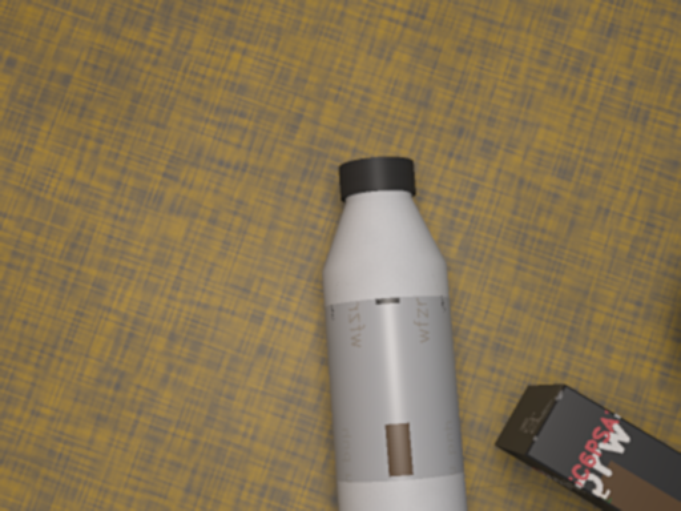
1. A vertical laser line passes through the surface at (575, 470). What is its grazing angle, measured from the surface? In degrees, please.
90
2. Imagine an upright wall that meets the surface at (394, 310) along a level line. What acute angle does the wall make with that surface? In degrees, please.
87
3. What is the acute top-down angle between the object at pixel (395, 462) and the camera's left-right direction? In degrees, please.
86
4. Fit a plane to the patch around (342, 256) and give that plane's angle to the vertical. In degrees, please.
39
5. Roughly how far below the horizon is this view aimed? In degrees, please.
83
